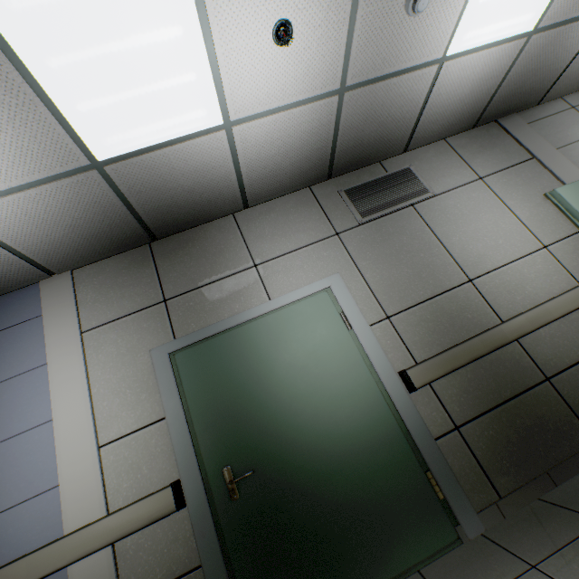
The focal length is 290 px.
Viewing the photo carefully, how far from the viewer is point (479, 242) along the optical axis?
2.96 m

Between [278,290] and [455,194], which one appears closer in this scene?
[278,290]

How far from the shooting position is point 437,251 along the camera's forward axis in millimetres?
2922

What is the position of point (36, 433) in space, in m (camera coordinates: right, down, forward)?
(-2.01, 1.15, 2.30)

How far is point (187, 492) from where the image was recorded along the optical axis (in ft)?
6.93

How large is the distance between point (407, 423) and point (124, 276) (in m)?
2.88

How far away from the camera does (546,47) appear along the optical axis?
2.94 metres

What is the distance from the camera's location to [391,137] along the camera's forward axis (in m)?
3.12

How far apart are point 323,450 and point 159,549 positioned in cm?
130

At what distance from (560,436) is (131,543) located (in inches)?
129

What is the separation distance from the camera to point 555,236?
2.98 metres

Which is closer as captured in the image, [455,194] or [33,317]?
[33,317]

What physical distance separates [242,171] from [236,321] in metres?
1.39

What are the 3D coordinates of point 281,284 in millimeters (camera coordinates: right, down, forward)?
(-74, -48, 2801)

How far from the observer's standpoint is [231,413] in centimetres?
233

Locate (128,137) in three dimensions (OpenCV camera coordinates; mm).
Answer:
(-1128, -1064, 2021)

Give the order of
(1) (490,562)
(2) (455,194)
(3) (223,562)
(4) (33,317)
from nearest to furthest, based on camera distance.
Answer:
(1) (490,562)
(3) (223,562)
(4) (33,317)
(2) (455,194)

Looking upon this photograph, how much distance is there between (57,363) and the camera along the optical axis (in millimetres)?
2496

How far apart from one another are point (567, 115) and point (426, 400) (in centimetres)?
418

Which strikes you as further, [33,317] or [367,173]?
[367,173]

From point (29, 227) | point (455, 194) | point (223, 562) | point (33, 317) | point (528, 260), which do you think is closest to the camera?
point (223, 562)

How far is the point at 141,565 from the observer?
197 centimetres

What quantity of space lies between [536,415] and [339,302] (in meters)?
1.79
